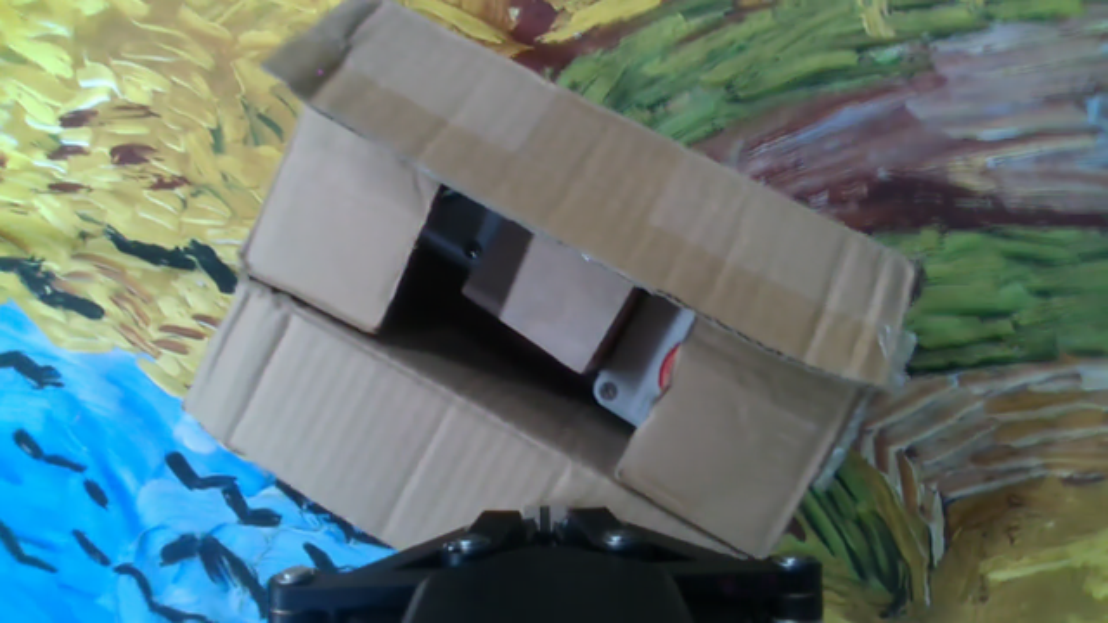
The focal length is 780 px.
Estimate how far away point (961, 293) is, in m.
0.376
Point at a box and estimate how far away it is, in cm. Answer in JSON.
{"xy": [412, 430], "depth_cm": 26.4}
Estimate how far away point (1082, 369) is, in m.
0.369
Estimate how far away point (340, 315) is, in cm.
27.1
